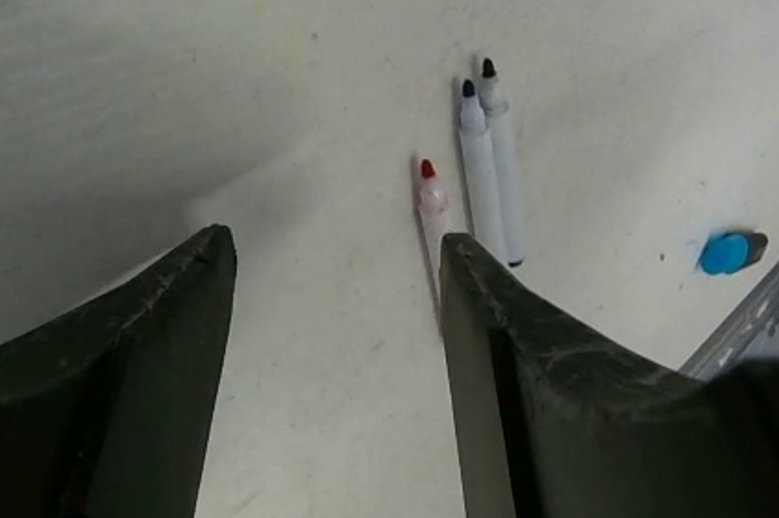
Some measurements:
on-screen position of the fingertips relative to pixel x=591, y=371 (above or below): Above
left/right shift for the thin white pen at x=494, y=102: Right: 4.3 centimetres
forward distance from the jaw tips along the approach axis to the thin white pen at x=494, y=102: 6.3 centimetres
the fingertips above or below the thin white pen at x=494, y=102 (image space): Below
